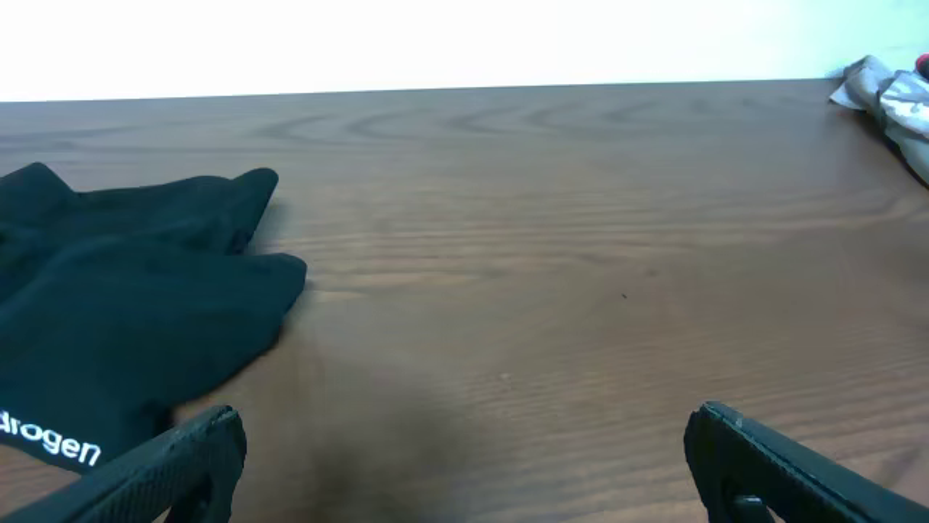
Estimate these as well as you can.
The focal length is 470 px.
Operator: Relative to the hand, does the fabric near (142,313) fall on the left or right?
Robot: left
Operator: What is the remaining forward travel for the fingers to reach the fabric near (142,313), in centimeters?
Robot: around 12.2 centimeters
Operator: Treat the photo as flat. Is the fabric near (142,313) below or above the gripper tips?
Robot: above
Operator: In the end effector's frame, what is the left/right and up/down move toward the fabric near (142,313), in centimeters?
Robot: left by 15.8 centimeters, down by 5.0 centimeters
